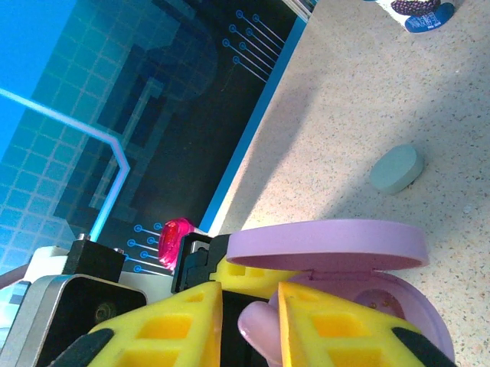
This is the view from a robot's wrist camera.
Input: Locate the earbud in 3D relative to the camera. Output x, y, z in m, where the axes are x right, y down, z forward.
Output: (0.005, 0.047, 0.099)
